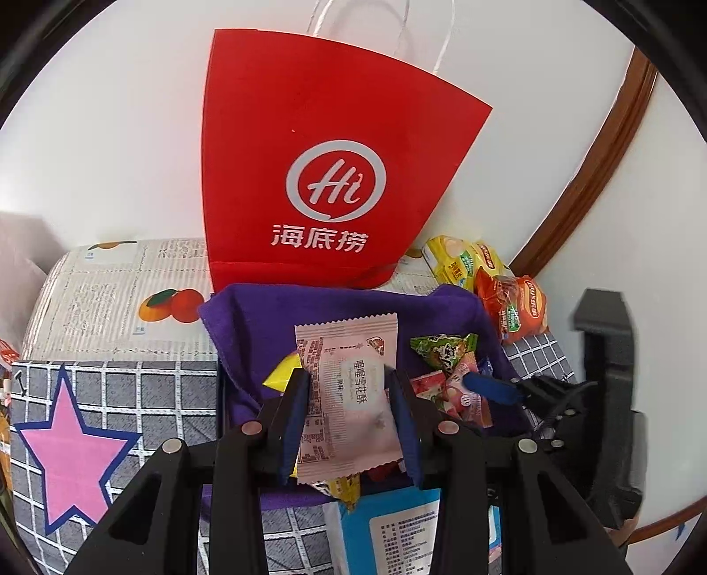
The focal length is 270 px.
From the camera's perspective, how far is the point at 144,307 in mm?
246

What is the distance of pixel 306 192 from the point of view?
211mm

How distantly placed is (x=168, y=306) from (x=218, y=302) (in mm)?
80

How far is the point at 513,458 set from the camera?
0.061 metres

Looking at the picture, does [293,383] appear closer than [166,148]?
Yes

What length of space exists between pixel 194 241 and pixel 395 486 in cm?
37.6

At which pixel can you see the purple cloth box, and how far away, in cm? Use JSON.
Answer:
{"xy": [248, 327], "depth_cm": 26.2}

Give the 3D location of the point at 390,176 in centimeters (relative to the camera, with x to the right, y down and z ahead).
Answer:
(3.6, -11.3, 21.3)

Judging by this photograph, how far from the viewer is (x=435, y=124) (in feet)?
0.569

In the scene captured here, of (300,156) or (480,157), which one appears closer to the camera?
(300,156)

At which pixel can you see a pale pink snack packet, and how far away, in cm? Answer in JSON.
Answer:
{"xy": [346, 398], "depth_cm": 11.5}

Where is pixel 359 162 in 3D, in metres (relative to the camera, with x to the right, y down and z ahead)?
(0.008, -0.116, 0.194)

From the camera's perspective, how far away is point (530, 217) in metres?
0.496

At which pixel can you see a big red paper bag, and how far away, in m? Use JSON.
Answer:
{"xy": [327, 168], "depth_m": 0.195}

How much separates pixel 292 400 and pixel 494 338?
316 millimetres

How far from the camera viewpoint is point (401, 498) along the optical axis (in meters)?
0.157

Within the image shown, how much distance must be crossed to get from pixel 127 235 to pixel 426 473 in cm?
43.1

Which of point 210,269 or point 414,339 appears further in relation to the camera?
point 414,339

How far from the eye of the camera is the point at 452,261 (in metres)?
0.399

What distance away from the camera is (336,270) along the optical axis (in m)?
0.304
